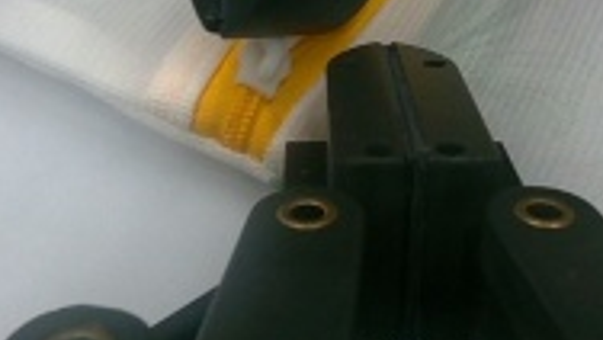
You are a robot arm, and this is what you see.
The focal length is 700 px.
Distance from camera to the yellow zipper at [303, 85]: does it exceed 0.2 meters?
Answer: No
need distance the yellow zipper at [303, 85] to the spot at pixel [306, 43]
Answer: Close to 0.007 meters.
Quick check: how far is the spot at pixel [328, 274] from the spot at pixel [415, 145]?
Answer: It's about 0.021 meters.
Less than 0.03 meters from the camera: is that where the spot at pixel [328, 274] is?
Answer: No
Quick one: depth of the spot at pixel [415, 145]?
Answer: Its depth is about 0.078 meters.
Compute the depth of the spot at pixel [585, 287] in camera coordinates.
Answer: Roughly 0.060 meters from the viewpoint.
